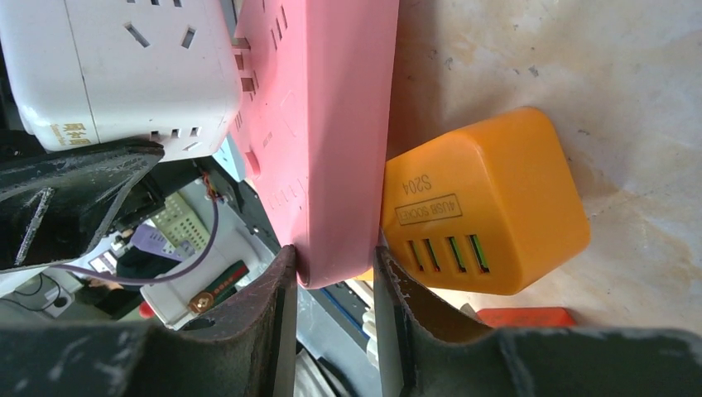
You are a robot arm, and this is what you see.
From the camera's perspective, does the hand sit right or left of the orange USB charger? left
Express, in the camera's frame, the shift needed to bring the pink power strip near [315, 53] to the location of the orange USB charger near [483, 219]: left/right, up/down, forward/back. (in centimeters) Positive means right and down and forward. +4.6, +4.6, +0.0
